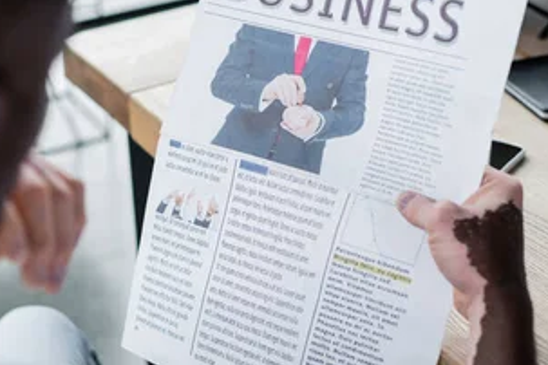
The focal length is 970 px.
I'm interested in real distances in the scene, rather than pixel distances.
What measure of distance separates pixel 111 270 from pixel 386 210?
3.95 ft

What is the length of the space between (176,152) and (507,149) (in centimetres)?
30

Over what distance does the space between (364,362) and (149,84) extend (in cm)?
42

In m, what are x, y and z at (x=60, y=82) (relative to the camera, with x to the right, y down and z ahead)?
(-0.58, -0.27, 2.58)

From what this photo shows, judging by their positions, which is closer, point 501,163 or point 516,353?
point 516,353

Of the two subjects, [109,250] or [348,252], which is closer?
[348,252]

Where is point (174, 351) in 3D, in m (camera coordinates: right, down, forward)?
(-0.09, 0.15, 0.84)

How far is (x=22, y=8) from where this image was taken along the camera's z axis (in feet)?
1.34

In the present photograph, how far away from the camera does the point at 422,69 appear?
29.9 inches

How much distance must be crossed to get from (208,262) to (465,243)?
0.22 meters

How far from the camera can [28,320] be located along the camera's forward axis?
976 millimetres

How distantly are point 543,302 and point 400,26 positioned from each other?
23 centimetres

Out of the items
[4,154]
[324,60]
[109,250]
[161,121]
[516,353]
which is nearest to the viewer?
[4,154]

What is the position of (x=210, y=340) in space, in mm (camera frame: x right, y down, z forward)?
(-54, 134, 821)

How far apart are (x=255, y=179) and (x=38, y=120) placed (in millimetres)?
334

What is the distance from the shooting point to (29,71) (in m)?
0.44

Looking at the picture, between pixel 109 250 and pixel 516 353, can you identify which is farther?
pixel 109 250

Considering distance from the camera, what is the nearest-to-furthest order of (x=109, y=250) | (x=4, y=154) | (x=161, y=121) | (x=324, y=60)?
(x=4, y=154) < (x=324, y=60) < (x=161, y=121) < (x=109, y=250)

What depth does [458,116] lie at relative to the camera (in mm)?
742

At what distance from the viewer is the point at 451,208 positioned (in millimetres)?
720

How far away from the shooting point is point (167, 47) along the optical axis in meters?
1.13

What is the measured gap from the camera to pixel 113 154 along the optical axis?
2.27 meters

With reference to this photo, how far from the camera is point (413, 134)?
29.7 inches
